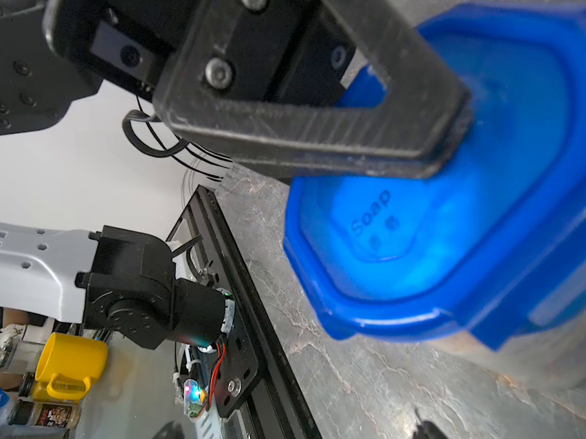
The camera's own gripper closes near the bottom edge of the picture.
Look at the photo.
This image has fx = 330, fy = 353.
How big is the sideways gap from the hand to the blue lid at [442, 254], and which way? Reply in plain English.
The side offset from the fingertips to the blue lid at [442, 254] works out to 3 cm right.
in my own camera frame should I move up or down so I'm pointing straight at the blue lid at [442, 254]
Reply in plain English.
From the wrist cam's viewpoint, getting the tool on the blue lid at [442, 254] means going up.
